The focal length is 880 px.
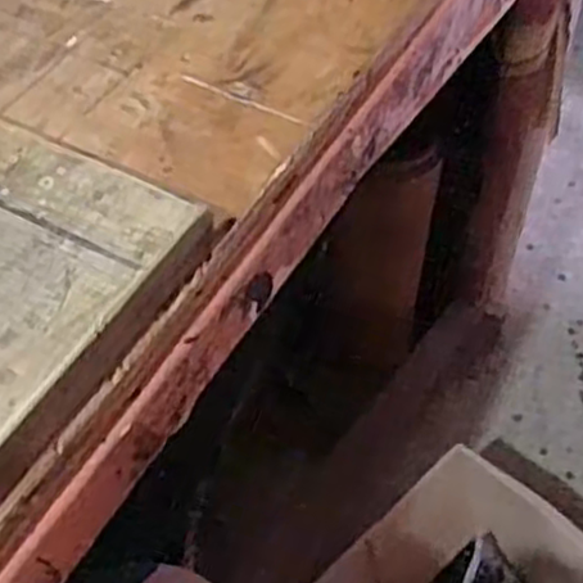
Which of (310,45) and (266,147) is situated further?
(310,45)

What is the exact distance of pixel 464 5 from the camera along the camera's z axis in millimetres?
480

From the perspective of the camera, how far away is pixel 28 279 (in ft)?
0.969

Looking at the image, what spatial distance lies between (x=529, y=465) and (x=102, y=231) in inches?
37.41

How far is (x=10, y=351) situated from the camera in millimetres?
279

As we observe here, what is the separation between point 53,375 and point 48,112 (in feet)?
0.495

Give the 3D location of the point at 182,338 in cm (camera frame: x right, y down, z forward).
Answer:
(-4.0, 1.7, 32.9)

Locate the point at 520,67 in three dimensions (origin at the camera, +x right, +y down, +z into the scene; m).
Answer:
(0.226, -0.221, 0.845)

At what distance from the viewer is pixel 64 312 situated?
0.287m

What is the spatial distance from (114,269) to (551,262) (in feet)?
3.762

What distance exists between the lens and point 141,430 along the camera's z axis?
32.3cm

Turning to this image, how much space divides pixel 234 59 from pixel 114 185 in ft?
0.364

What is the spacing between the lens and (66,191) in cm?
31.9

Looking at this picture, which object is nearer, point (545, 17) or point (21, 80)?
point (21, 80)

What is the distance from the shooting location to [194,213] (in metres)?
0.310

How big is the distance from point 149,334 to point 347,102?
0.478 feet

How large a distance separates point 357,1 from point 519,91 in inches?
19.04

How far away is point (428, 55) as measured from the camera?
449 mm

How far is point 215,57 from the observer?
401 mm

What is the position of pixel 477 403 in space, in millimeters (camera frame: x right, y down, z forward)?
(249, 149, 1179)

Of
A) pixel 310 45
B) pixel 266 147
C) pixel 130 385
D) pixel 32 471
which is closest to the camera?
pixel 32 471

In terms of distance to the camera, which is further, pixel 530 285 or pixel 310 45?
pixel 530 285

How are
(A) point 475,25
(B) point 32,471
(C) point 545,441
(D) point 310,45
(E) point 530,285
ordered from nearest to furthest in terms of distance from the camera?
(B) point 32,471 < (D) point 310,45 < (A) point 475,25 < (C) point 545,441 < (E) point 530,285
